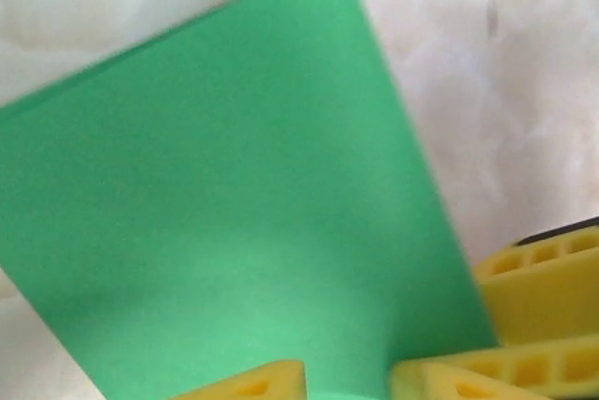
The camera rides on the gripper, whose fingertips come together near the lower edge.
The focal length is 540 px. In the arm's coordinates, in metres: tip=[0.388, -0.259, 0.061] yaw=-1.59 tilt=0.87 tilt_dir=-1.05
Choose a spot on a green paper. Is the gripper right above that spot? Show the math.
Green paper: pixel (211, 206)
Spot straight below the gripper: (244, 337)
Error right in the image ≈ -0.008 m
Error up in the image ≈ 0.029 m
Image right, in the arm's axes = (cos(yaw), sin(yaw)) = (cos(-1.59), sin(-1.59)) = (-0.019, -1.000)
Image up, in the arm's axes = (-sin(yaw), cos(yaw)) = (1.000, -0.019)
Move = error right · image right + error up · image up = -0.008 · (-0.019, -1.000) + 0.029 · (1.000, -0.019) = (0.029, 0.007) m
Goal = tip + move = (0.388, -0.259) + (0.029, 0.007) = (0.417, -0.252) m
Length of the move = √(0.029² + 0.007²) = 0.030 m
Lined up (within 0.02 m)? 0.030 ≥ 0.02, so no
